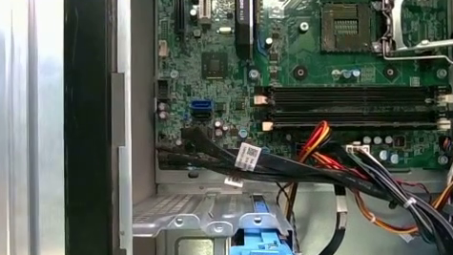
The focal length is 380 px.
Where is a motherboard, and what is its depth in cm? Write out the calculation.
Position in the image: (277, 0)
Opposite edges: (158, 39), (451, 39)
Apparent span = 451 - 158 = 293 px
True span ~ 23.7 cm
Depth = focal length * true span / apparent span = 380 * 23.7 / 293 = 30.7 cm
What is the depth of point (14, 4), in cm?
33.2
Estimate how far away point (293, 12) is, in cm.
31.5
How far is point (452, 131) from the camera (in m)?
0.32
